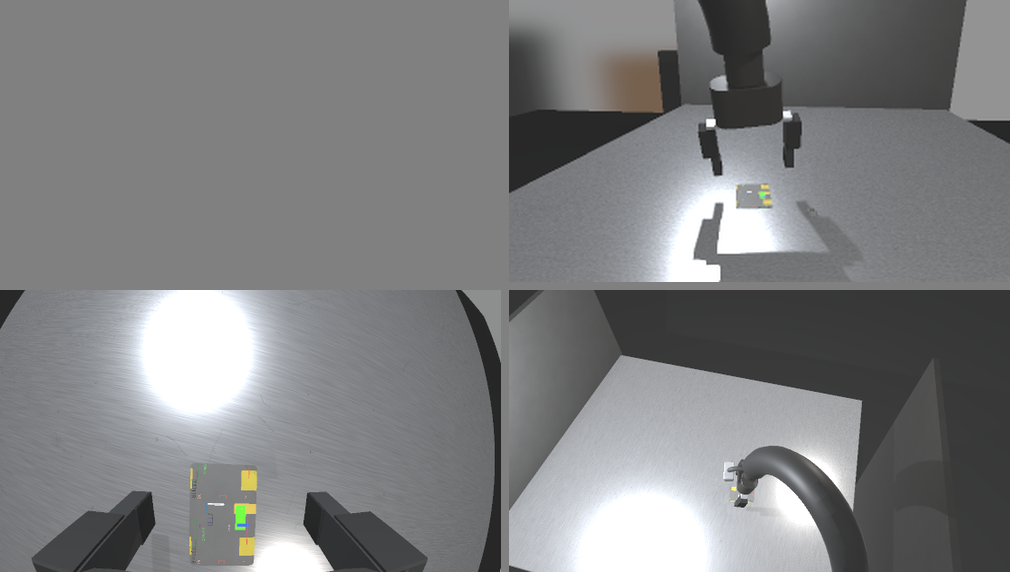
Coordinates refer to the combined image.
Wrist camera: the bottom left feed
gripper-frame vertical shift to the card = 2.1 centimetres down
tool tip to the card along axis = 3.7 centimetres
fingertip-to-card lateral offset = 0.6 centimetres left
